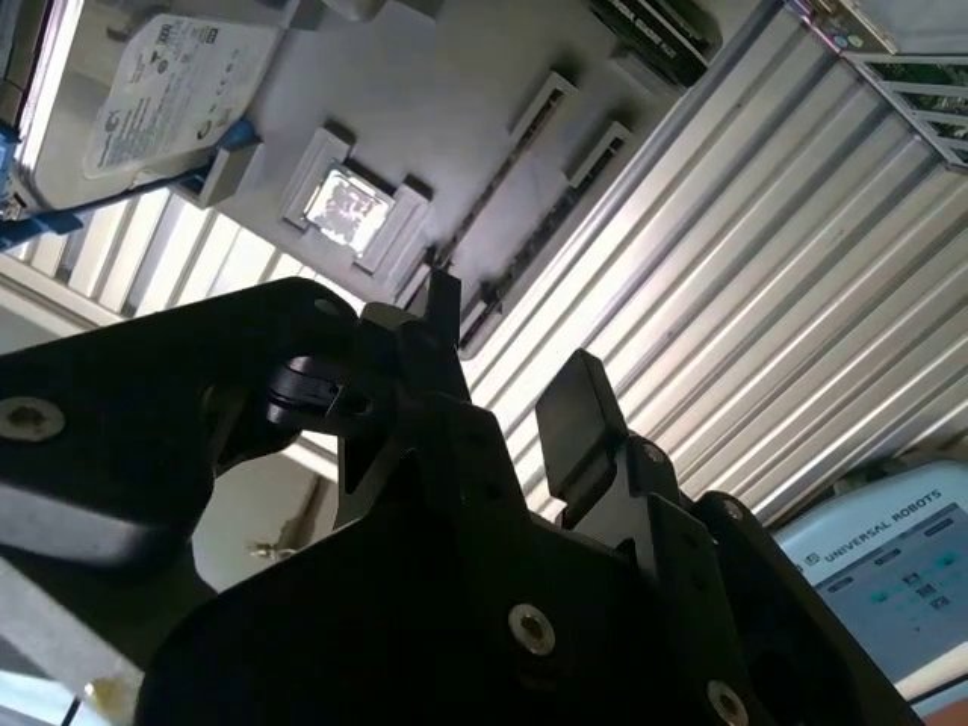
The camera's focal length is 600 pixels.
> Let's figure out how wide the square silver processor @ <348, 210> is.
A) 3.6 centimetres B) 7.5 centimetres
A
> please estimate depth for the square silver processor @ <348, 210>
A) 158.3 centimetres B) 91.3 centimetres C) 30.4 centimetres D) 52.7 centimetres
C
